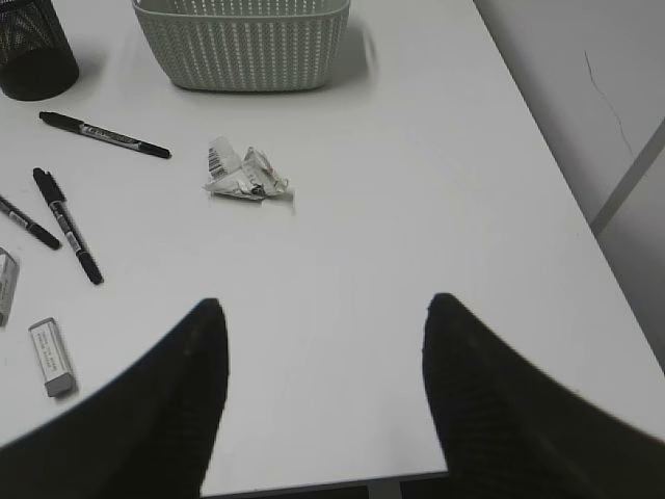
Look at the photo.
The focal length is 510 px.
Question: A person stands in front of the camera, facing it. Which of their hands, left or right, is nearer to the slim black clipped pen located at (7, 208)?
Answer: right

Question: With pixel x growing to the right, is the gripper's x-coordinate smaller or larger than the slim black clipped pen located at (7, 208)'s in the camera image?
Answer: larger

